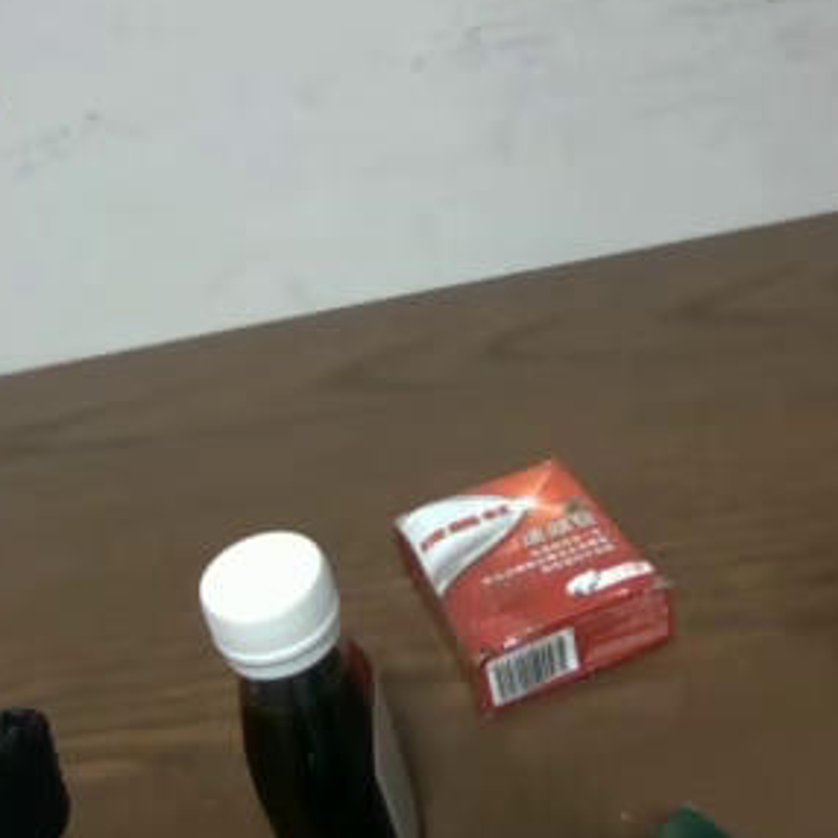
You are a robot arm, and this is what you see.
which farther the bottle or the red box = red box
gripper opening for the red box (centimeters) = 6.9
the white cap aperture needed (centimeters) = 2.8
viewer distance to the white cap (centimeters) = 22.0
